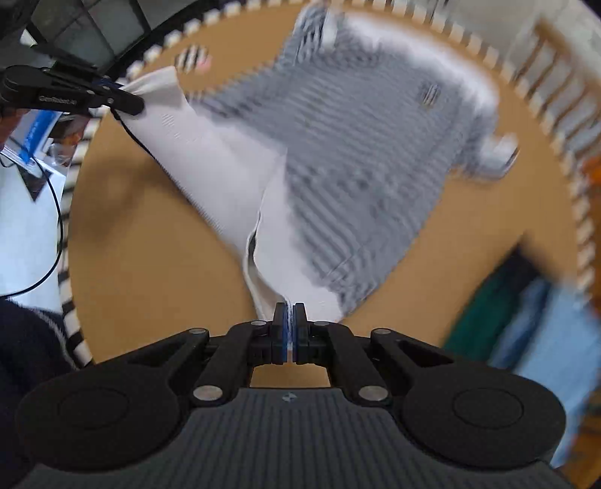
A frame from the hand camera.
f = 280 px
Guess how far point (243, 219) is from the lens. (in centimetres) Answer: 27 cm
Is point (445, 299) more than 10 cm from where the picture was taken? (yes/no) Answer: Yes
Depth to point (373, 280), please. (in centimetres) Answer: 26 cm
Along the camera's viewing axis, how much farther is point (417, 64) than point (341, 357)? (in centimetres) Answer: 26 cm
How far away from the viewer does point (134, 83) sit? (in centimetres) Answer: 19 cm
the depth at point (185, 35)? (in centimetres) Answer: 36 cm
